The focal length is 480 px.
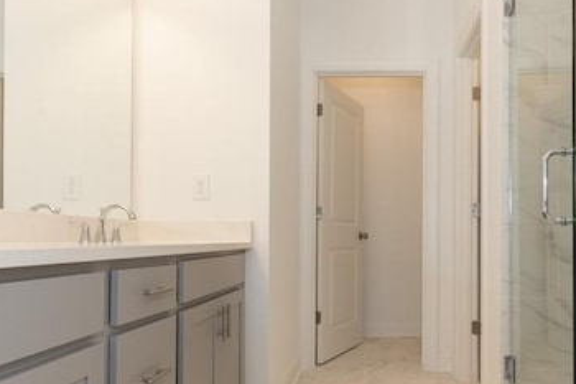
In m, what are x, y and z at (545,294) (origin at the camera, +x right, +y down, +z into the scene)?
(0.88, 0.35, 1.50)

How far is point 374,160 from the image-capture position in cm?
423

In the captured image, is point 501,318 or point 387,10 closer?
point 501,318

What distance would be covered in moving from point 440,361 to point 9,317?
265 cm

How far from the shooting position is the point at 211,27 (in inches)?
91.8

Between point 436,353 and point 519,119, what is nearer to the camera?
point 519,119

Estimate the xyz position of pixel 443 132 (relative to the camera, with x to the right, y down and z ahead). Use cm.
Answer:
(100, -37, 296)

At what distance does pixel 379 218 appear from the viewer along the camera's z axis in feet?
13.6

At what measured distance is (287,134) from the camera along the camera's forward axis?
2.72m

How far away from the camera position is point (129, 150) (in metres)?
2.26

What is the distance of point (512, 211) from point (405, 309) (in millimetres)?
2422

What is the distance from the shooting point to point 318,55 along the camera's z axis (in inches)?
125

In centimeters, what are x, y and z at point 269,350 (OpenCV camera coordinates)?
(-8, 72, 216)

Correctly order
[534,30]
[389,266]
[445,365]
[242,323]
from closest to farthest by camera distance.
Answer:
[534,30] < [242,323] < [445,365] < [389,266]

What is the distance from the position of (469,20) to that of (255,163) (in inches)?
54.2

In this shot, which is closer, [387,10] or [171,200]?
[171,200]

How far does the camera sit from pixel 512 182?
5.87ft

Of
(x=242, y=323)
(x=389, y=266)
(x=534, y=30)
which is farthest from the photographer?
(x=389, y=266)

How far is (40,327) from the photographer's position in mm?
841

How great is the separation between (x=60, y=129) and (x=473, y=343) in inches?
91.0

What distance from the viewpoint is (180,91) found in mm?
2324

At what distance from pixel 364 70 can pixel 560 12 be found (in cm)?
172

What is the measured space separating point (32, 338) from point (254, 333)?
1.43 metres
